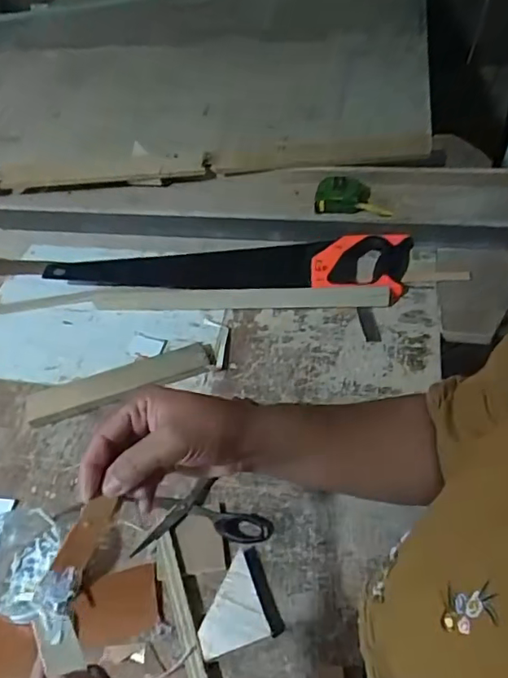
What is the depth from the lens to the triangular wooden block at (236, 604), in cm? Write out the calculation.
Opposite edges: (238, 549), (271, 637)
True span across the line of sight ≈ 8.6 cm
Span in the image = √((271 - 238)² + (637 - 549)²) = 94 px
Focal length ≈ 540 px
Depth = focal length · true span / span in the image = 540 · 8.6 / 94 = 49.4 cm
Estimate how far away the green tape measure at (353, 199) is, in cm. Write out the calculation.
Opposite edges: (314, 209), (392, 212)
True span across the line of sight ≈ 12.3 cm
Span in the image = √((392 - 314)² + (212 - 209)²) = 78 px
Depth = focal length · true span / span in the image = 540 · 12.3 / 78 = 85.2 cm
